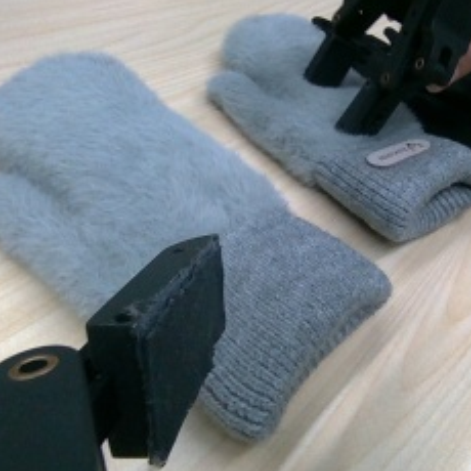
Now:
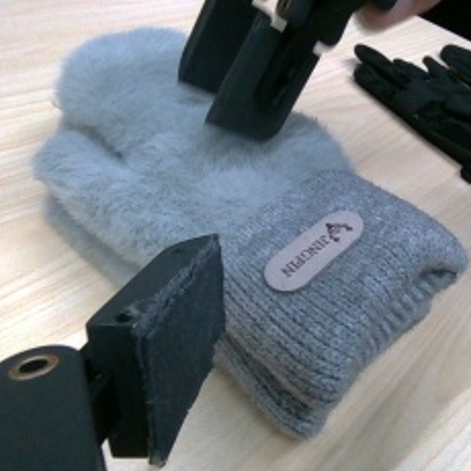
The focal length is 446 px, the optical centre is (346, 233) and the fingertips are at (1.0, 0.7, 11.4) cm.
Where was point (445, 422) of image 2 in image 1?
[411, 411]
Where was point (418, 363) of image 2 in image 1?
[382, 350]
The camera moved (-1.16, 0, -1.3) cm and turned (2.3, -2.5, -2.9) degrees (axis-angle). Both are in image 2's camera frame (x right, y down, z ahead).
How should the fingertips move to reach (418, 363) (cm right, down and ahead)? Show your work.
In image 1: (382, 350)
Lens distortion: small
With the camera's turn undone = (382, 350) rotated by (-2.3, 2.5, 2.9) degrees = (396, 372)
Parallax in x = 396 - 418 = -22 px
Pixels from centre = 396 - 346 = 50 px
Depth = (focal length · move right - pixels from centre · move ahead) / parallax = (446 · (-1.16) - 50 · (-1.3)) / (-22) = (-517.36 - (-65)) / (-22) = -452.36 / (-22) = 20.6 cm
Right of the camera = (x - centre x) · depth / focal length = (418 - 346) · 20.6 / 446 = 3.3 cm
Down from the camera = (y - centre y) · depth / focal length = (363 - 233) · 20.6 / 446 = 6.0 cm
Offset = (right, down, depth) - fingertips = (3.3, 6.0, 20.6) - (1.0, 0.7, 11.4) = (2.3, 5.3, 9.2) cm
Is that point where the fingertips would close? no
